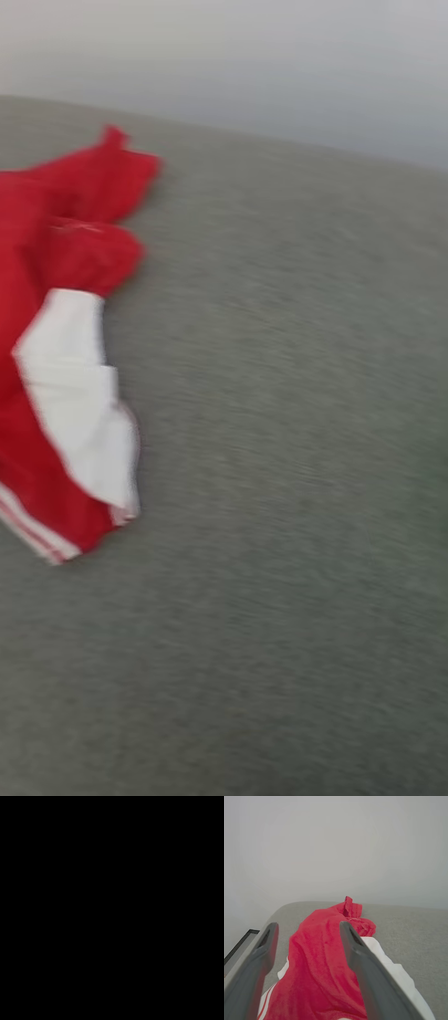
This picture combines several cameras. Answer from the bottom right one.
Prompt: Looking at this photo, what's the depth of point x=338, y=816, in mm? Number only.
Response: 468

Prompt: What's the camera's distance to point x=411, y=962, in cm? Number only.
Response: 30.7

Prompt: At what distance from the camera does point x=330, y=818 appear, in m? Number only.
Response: 0.474

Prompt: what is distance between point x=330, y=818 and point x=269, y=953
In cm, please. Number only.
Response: 49.8

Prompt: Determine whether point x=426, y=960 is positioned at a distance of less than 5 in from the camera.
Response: No.

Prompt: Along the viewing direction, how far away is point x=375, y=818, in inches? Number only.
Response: 18.4

